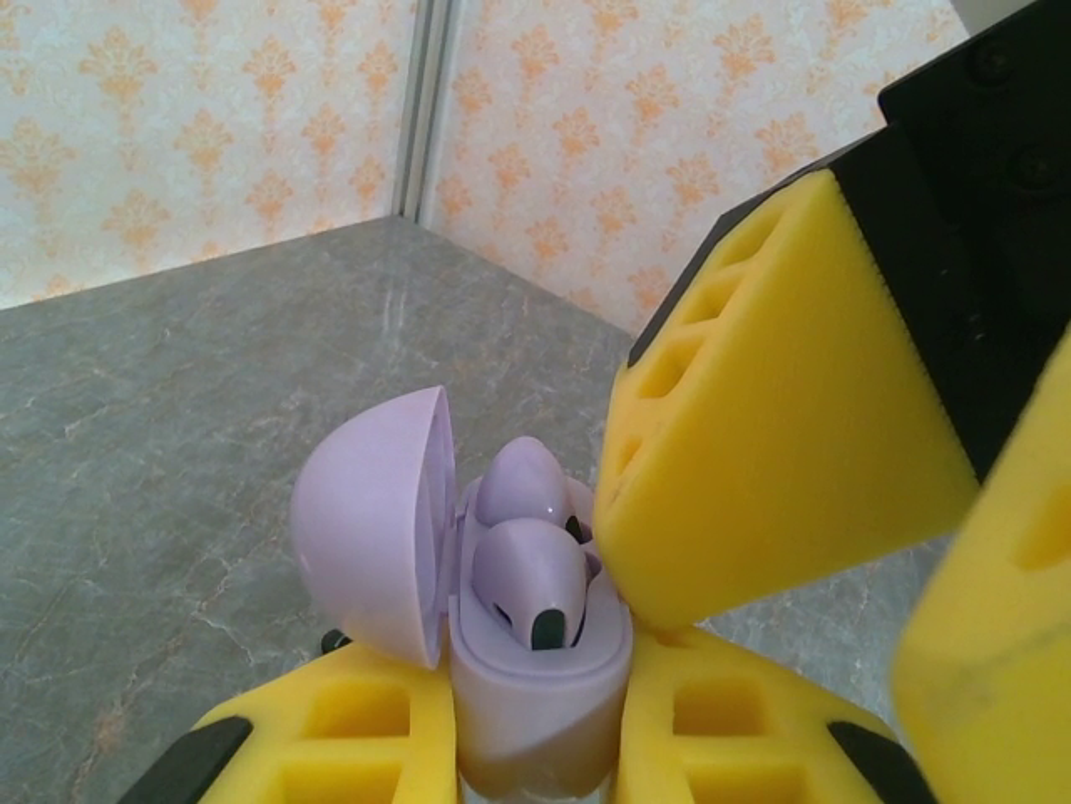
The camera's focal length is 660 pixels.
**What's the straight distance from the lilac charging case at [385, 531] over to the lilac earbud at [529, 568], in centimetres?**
They're about 1.7 centimetres apart.

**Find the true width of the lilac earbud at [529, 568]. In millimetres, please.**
Maybe 13 millimetres.

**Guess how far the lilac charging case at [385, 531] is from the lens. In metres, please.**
Roughly 0.061 metres from the viewpoint.

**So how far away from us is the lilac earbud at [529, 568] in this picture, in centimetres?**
Around 6.9 centimetres.

